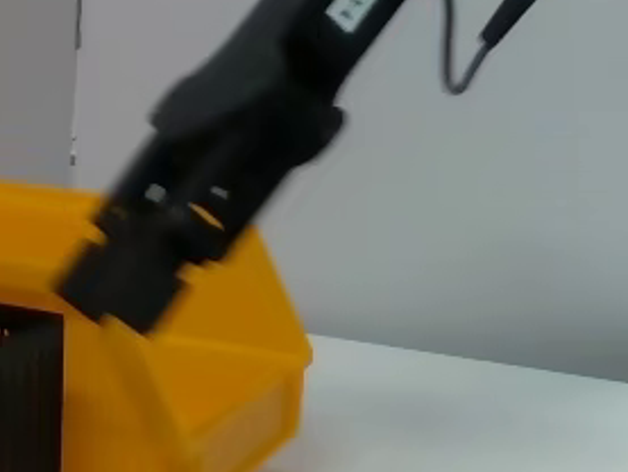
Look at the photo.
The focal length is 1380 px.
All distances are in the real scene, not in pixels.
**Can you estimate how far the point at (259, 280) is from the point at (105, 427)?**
From the point at (105, 427) to the point at (259, 280) it is 12.9 centimeters.

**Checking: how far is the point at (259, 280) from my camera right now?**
Judging by eye, the point at (259, 280) is 60.9 centimeters from the camera.

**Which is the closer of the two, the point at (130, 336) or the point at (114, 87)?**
Comparing the point at (130, 336) with the point at (114, 87), the nearer to the camera is the point at (130, 336).

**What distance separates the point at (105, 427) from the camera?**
The point at (105, 427) is at a depth of 50.1 centimeters.

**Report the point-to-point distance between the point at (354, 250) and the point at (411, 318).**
From the point at (354, 250) to the point at (411, 318) it is 5.7 centimeters.

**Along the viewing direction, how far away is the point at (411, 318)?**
The depth of the point at (411, 318) is 89.0 centimeters.

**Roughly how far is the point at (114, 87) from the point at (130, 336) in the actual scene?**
The Euclidean distance from the point at (114, 87) to the point at (130, 336) measures 43.2 centimeters.

